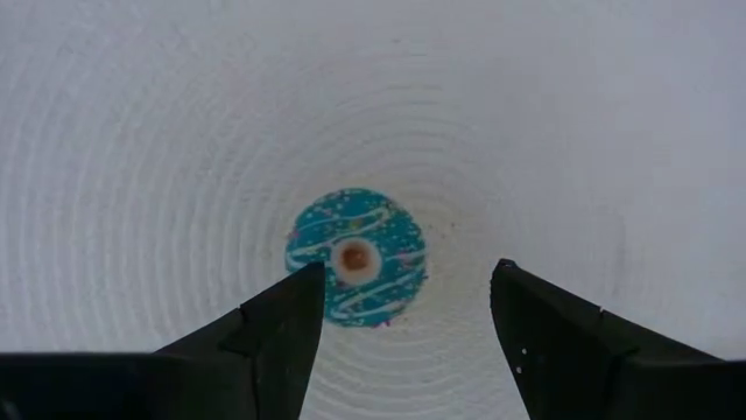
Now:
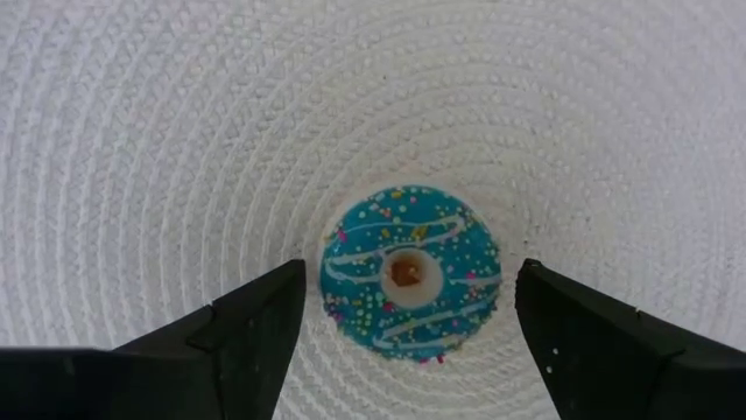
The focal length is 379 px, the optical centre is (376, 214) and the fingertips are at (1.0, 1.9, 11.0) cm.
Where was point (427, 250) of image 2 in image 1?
[364, 236]
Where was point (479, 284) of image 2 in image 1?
[408, 258]
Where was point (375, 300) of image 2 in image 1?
[329, 281]
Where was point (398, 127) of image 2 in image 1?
[335, 146]
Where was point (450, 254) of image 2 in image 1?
[382, 238]
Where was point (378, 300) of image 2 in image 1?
[331, 281]
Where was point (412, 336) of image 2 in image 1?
[361, 306]
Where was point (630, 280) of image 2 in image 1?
[541, 245]
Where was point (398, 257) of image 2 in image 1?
[346, 247]
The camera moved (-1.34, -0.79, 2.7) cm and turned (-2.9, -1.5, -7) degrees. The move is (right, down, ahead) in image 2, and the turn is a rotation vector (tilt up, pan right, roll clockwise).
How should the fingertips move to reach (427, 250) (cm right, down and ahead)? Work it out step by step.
Match in image 1: (364, 236)
Lens distortion: small
Without the rotation = (364, 236) rotated by (2.9, 1.5, 7) degrees = (372, 216)
Disparity in x = 372 − 427 = -55 px
Pixels from centre = 372 − 376 = -4 px
Depth = (focal length × move right − pixels from centre × move ahead) ÷ disparity = (379 × (-1.34) − (-4) × 2.7) ÷ (-55) = (-507.86 − (-10.8)) ÷ (-55) = -497.06 ÷ (-55) = 9.0 cm
Right of the camera = (x − centre x) × depth ÷ focal length = (427 − 376) × 9.0 ÷ 379 = 1.2 cm
Down from the camera = (y − centre y) × depth ÷ focal length = (250 − 214) × 9.0 ÷ 379 = 0.9 cm
Offset = (right, down, depth) − fingertips = (1.2, 0.9, 9.0) − (1.0, 1.9, 11.0) = (0.2, -1.0, -2.0) cm
Is that point where the fingertips would close? maybe
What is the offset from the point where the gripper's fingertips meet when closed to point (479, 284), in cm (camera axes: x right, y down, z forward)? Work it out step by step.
Match in image 1: (408, 258)
Lens distortion: small
Without the rotation = (408, 258) rotated by (2.9, 1.5, 7) degrees = (413, 243)
Disparity in x = 413 − 479 = -66 px
Pixels from centre = 413 − 376 = 37 px
Depth = (focal length × move right − pixels from centre × move ahead) ÷ disparity = (379 × (-1.34) − 37 × 2.7) ÷ (-66) = (-507.86 − 99.9) ÷ (-66) = -607.76 ÷ (-66) = 9.2 cm
Right of the camera = (x − centre x) × depth ÷ focal length = (479 − 376) × 9.2 ÷ 379 = 2.5 cm
Down from the camera = (y − centre y) × depth ÷ focal length = (284 − 214) × 9.2 ÷ 379 = 1.7 cm
Offset = (right, down, depth) − fingertips = (2.5, 1.7, 9.2) − (1.0, 1.9, 11.0) = (1.5, -0.2, -1.8) cm
Is that point where the fingertips would close? yes
